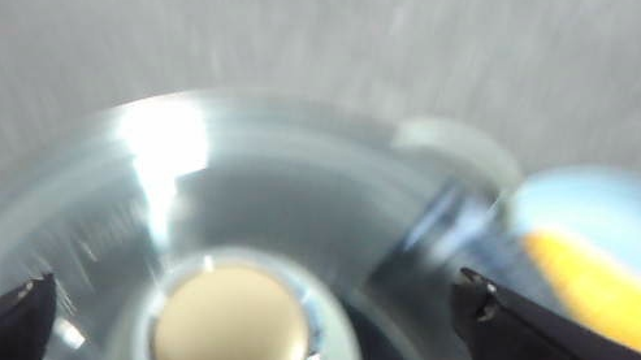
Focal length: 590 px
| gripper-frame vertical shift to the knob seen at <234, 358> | down: 2 cm |
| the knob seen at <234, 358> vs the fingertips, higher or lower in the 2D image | lower |
